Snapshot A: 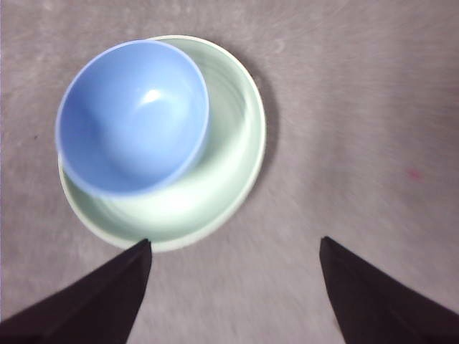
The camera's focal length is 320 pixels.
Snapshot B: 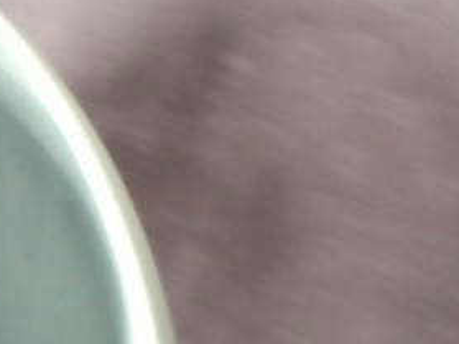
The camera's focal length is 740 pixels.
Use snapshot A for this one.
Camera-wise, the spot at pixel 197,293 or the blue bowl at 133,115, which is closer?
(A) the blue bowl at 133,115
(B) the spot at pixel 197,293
(B) the spot at pixel 197,293
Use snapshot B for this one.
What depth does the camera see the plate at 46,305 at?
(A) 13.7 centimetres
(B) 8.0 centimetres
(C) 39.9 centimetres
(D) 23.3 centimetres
(A) 13.7 centimetres
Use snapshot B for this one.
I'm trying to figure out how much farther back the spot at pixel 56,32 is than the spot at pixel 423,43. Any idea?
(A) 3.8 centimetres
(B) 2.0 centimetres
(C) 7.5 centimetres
(C) 7.5 centimetres
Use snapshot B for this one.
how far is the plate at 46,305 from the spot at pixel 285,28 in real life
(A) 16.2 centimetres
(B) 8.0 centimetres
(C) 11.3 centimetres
(A) 16.2 centimetres
